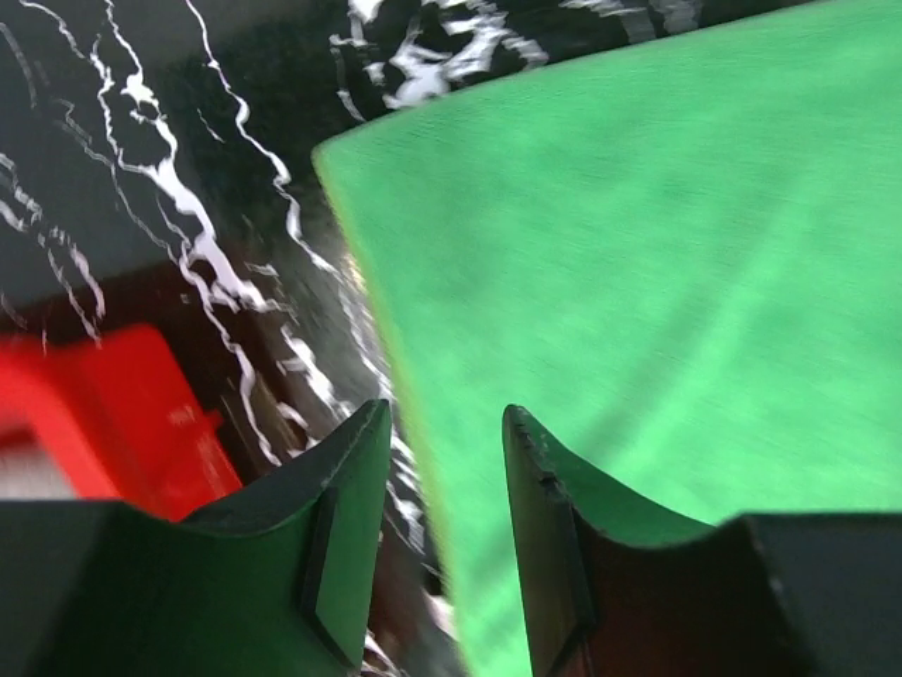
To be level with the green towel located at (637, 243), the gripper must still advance 7.2 cm.
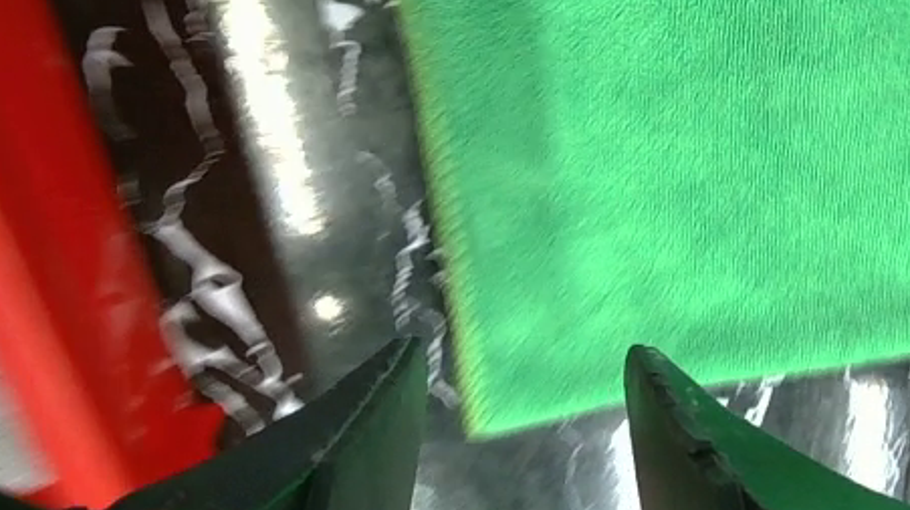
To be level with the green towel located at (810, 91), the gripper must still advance 8.1 cm.
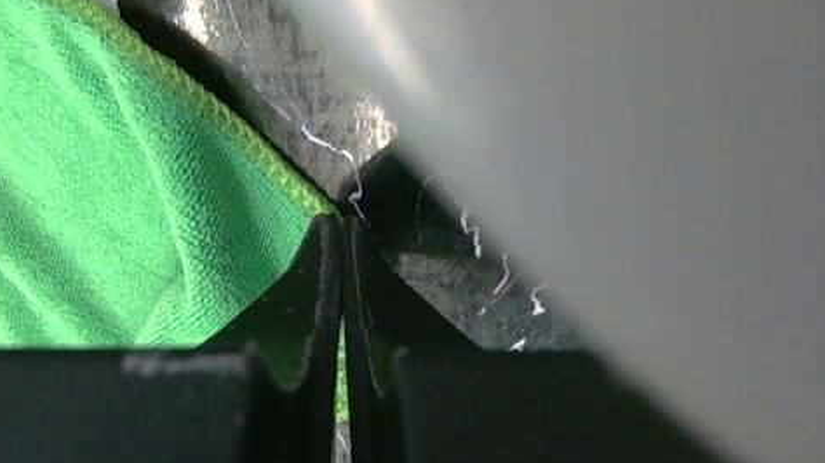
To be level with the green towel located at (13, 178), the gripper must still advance 3.3 cm.
